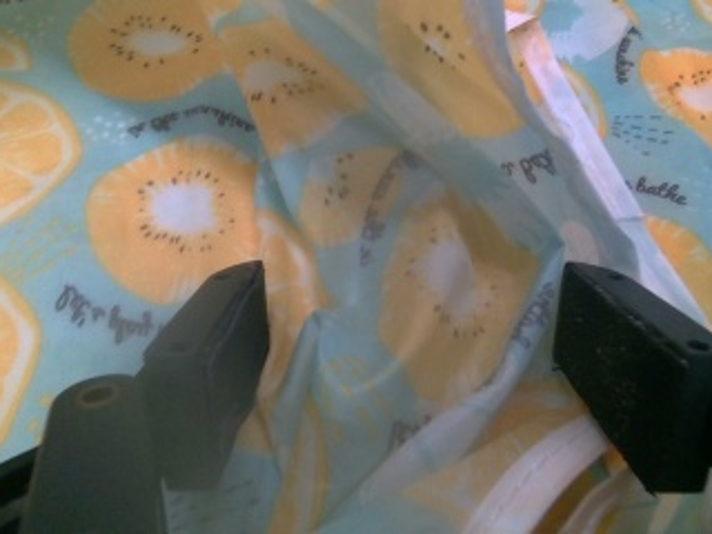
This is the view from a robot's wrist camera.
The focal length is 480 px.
the spot at pixel <510, 221> depth (from camera) ... 10.3 centimetres
the spot at pixel <619, 90> depth (from camera) ... 13.3 centimetres
the spot at pixel <528, 472> depth (from camera) ... 7.8 centimetres
the spot at pixel <147, 234> depth (from camera) ... 10.4 centimetres
the spot at pixel <566, 188> depth (from camera) ... 10.0 centimetres
the spot at pixel <268, 136> depth (from camera) ... 11.7 centimetres
the spot at pixel <268, 136> / the spot at pixel <619, 90> distance ... 9.8 centimetres
